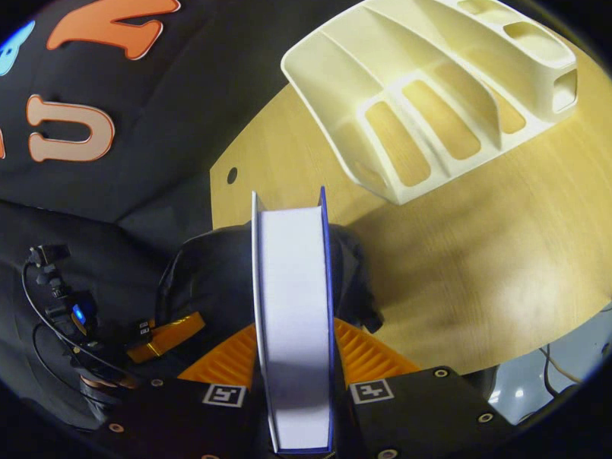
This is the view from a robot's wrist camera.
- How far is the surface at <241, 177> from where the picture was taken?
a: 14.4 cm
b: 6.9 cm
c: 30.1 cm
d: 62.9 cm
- d
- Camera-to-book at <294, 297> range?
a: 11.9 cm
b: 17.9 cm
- a
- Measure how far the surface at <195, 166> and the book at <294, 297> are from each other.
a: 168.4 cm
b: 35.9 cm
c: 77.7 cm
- c
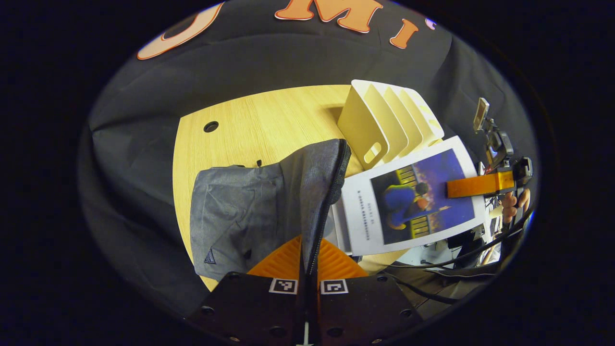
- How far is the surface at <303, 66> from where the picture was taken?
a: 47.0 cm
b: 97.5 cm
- a
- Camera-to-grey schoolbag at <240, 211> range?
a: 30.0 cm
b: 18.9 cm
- a
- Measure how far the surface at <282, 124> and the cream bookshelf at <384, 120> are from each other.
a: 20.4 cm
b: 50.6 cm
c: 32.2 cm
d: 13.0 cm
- c
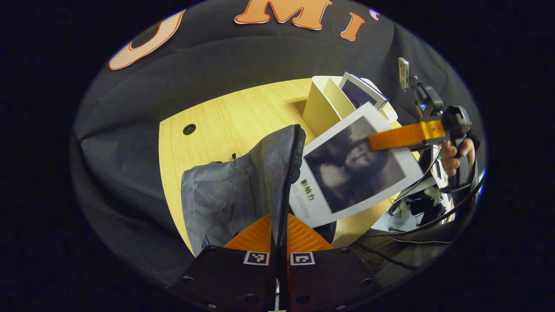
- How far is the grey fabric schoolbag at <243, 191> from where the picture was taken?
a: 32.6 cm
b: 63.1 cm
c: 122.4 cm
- a
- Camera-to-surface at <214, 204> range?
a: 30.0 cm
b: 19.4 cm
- a
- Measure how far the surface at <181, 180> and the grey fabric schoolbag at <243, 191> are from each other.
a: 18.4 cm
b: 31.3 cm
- a
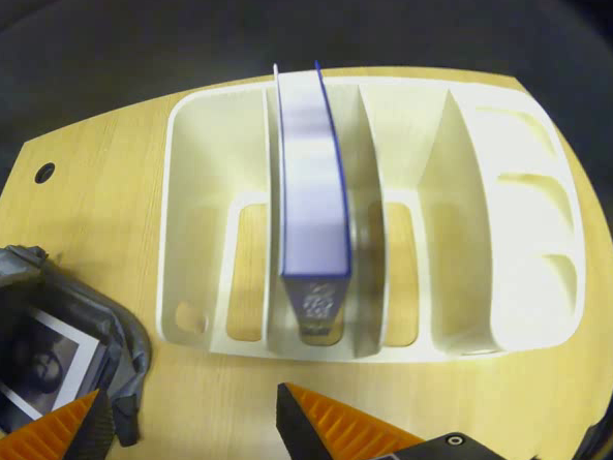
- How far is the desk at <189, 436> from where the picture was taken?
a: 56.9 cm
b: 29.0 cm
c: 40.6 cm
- b
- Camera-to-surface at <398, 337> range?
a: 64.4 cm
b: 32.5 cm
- b
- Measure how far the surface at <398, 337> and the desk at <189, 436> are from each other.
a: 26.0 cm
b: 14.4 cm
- a
